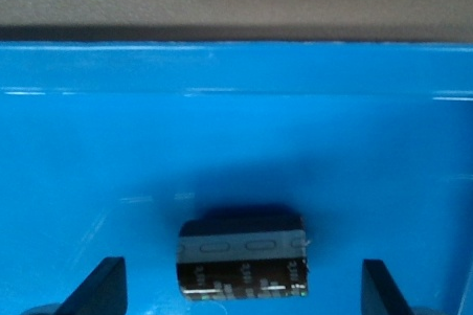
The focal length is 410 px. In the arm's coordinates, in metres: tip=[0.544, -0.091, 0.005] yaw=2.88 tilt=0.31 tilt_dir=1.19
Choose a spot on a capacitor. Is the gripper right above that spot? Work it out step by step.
Capacitor: pixel (244, 265)
Spot straight below the gripper: (246, 261)
Error right in the picture: about 0.003 m
Error up in the picture: about 0.023 m
Picture right, in the arm's axes = (cos(yaw), sin(yaw)) = (cos(2.88), sin(2.88)) = (-0.966, 0.259)
Picture up, in the arm's axes = (-sin(yaw), cos(yaw)) = (-0.259, -0.966)
Move = error right * picture right + error up * picture up = 0.003 * (-0.966, 0.259) + 0.023 * (-0.259, -0.966) = (-0.009, -0.021) m
New position = tip + move = (0.544, -0.091) + (-0.009, -0.021) = (0.535, -0.112) m
Distance to move = sqrt((-0.009)^2 + (-0.021)^2) = 0.023 m
Lined up (within 0.02 m)? 0.023 >= 0.02, so no
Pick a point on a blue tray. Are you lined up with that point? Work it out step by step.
Blue tray: pixel (351, 136)
Spot straight below the gripper: (246, 261)
Error right in the picture: about 0.042 m
Error up in the picture: about 0.060 m
Picture right, in the arm's axes = (cos(yaw), sin(yaw)) = (cos(2.88), sin(2.88)) = (-0.966, 0.259)
Picture up, in the arm's axes = (-sin(yaw), cos(yaw)) = (-0.259, -0.966)
Move = error right * picture right + error up * picture up = 0.042 * (-0.966, 0.259) + 0.060 * (-0.259, -0.966) = (-0.056, -0.047) m
New position = tip + move = (0.544, -0.091) + (-0.056, -0.047) = (0.488, -0.138) m
Distance to move = sqrt((-0.056)^2 + (-0.047)^2) = 0.073 m
Lined up (within 0.02 m)? 0.073 >= 0.02, so no
